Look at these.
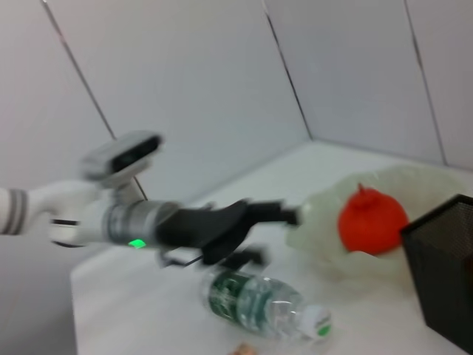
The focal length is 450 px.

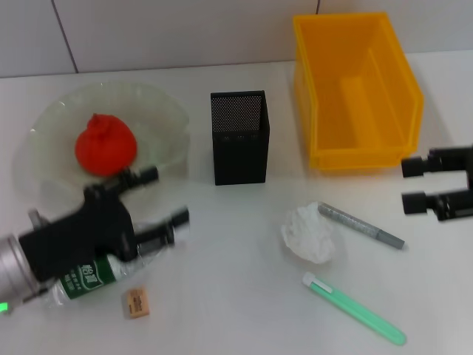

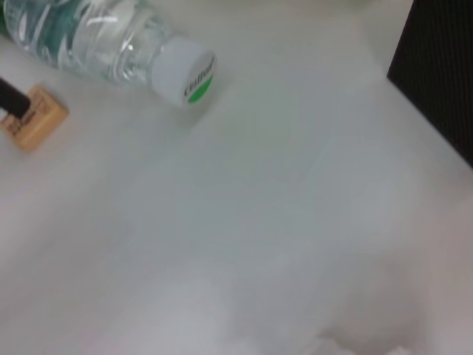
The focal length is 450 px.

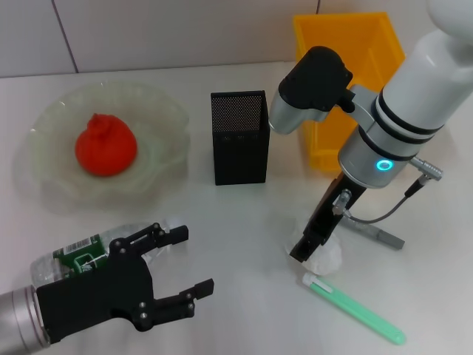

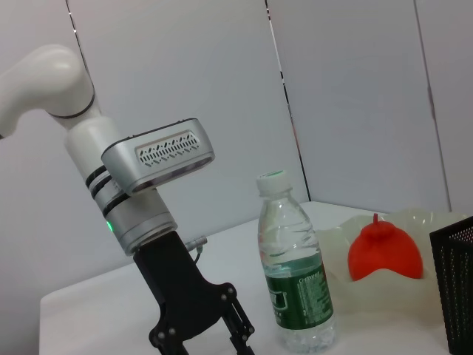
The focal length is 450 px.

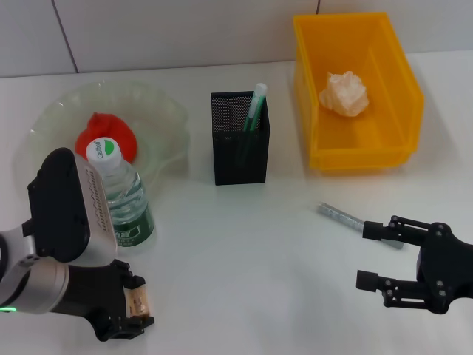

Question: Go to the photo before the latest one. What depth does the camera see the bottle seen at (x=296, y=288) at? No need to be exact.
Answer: Approx. 0.42 meters.

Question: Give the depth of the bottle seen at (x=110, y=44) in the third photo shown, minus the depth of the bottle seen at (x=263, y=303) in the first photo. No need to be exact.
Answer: -0.26 meters.

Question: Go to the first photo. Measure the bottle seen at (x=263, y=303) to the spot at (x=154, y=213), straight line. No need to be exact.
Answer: Approx. 0.16 meters.

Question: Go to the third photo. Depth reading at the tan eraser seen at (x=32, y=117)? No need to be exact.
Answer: Approx. 0.24 meters.

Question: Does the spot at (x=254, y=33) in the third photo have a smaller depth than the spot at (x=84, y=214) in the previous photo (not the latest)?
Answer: Yes.

